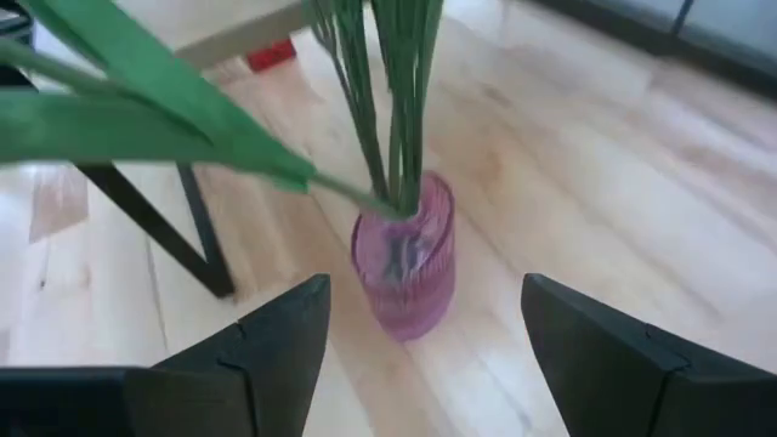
Prompt: How far to go forward till I'm level with the pink vase in mm? A rough figure will do.
Response: In the gripper's forward direction, the gap from the tips to the pink vase measures 62 mm.

Prompt: What's the sideways correction so the jaws line up with the pink vase in mm? A rough figure will do.
Response: Laterally, the pink vase lies away from the gripper tips by 4 mm to the left.

